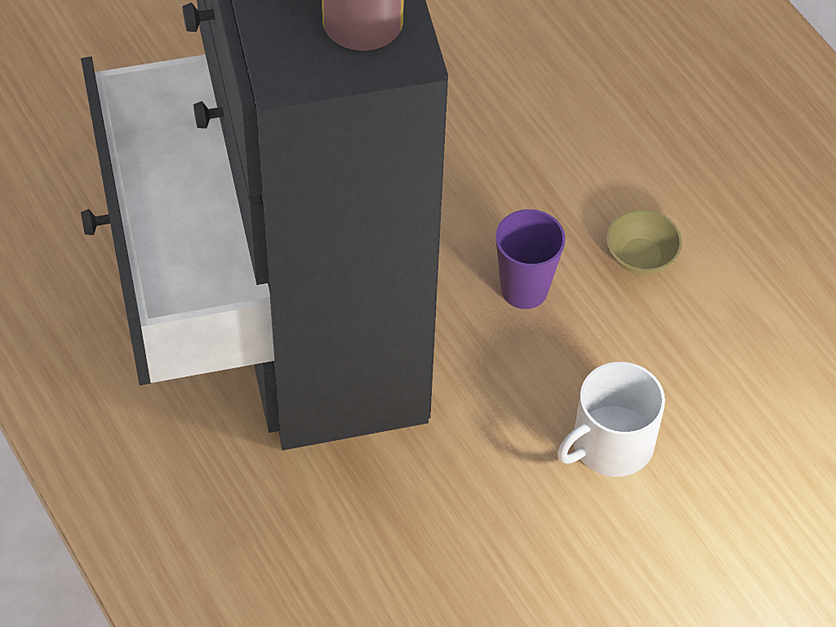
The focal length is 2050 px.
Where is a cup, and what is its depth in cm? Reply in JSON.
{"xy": [528, 255], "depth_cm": 236.7}
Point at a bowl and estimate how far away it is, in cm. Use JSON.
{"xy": [643, 242], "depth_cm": 241.2}
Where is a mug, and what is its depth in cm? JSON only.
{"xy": [615, 420], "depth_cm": 227.9}
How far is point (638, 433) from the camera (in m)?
2.17
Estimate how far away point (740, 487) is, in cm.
224.0
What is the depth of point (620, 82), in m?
2.55
